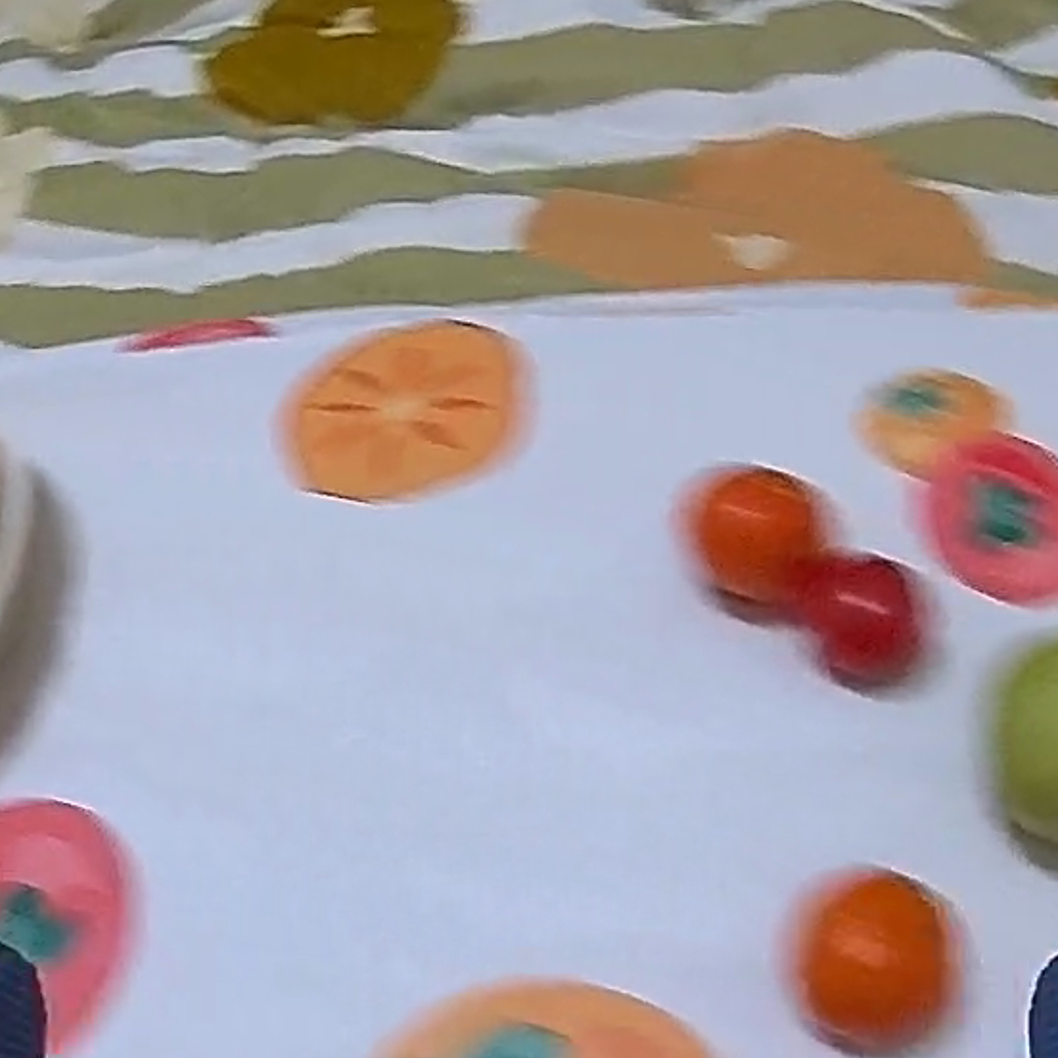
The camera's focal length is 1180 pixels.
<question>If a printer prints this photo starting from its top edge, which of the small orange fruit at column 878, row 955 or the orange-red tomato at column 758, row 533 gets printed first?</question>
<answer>The orange-red tomato</answer>
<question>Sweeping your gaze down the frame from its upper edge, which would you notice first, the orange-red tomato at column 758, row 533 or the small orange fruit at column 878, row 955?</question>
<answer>The orange-red tomato</answer>
